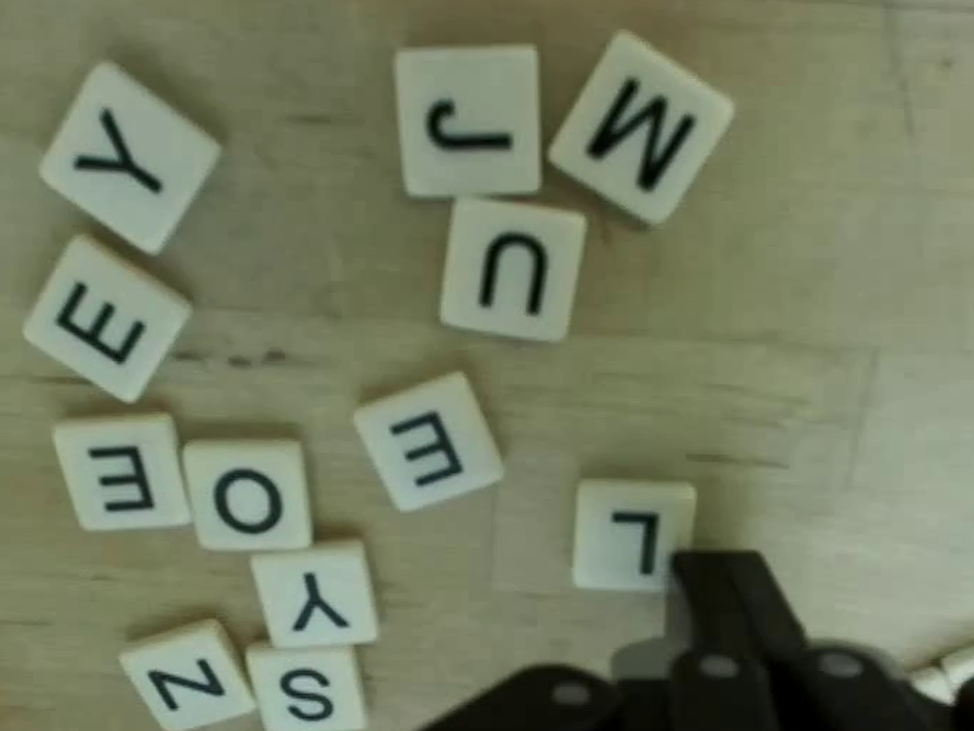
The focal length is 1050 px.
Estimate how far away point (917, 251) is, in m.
0.150
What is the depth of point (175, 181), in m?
0.144
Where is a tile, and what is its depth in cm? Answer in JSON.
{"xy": [638, 135], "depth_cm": 14.0}
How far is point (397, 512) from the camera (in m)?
0.172
